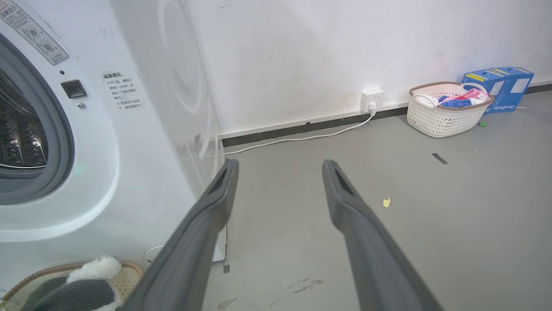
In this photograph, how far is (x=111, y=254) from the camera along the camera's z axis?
446 mm

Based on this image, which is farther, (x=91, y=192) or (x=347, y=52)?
(x=347, y=52)

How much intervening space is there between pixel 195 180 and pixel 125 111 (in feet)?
0.548

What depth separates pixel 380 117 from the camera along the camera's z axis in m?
1.073

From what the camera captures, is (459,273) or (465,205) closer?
(459,273)

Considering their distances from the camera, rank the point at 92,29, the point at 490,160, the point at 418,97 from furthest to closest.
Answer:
1. the point at 418,97
2. the point at 490,160
3. the point at 92,29

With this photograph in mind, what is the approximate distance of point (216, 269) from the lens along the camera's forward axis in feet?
1.836

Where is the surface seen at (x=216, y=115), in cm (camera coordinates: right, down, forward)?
(-25.9, -23.2, 89.4)

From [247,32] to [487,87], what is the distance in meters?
1.095

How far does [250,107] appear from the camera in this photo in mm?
904

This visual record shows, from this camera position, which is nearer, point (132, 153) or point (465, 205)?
point (132, 153)

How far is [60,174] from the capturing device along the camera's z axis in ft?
1.105

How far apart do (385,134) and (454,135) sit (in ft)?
0.975

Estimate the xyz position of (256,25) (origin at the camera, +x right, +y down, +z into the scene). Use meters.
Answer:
(-0.073, -0.501, 0.730)

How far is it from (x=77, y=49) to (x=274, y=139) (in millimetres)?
791

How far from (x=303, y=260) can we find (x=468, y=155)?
0.805 metres

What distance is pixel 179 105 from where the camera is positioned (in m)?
0.392

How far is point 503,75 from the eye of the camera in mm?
917

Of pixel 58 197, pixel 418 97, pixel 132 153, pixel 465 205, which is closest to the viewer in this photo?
pixel 132 153

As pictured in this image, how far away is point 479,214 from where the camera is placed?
62.7cm

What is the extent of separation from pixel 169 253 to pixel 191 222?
0.014 metres

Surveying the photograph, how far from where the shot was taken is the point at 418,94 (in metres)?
0.945

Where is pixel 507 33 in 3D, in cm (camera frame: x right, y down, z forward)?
(106.0, -62.3, 90.8)
